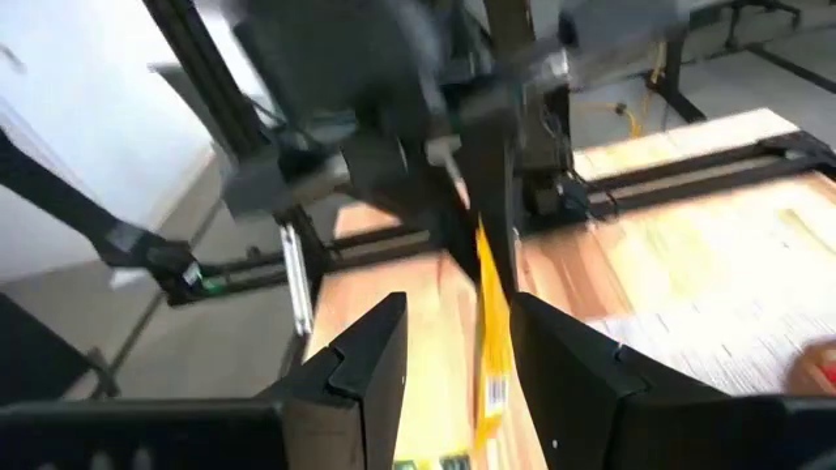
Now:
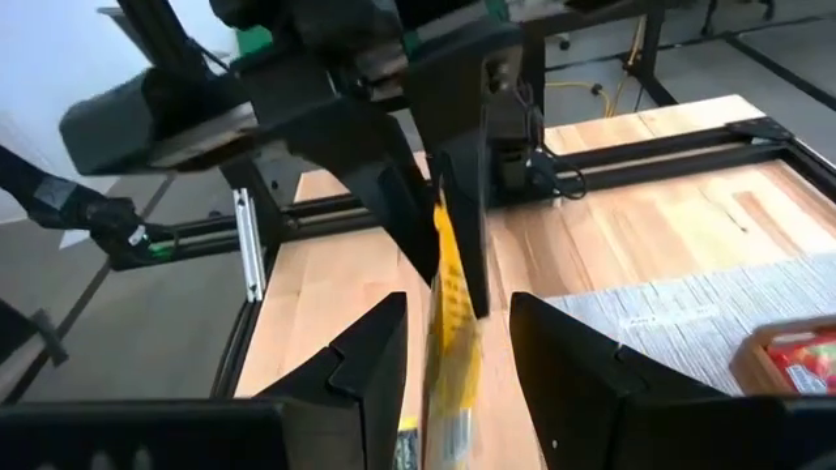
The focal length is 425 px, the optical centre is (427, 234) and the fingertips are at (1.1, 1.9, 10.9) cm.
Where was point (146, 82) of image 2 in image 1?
[281, 160]
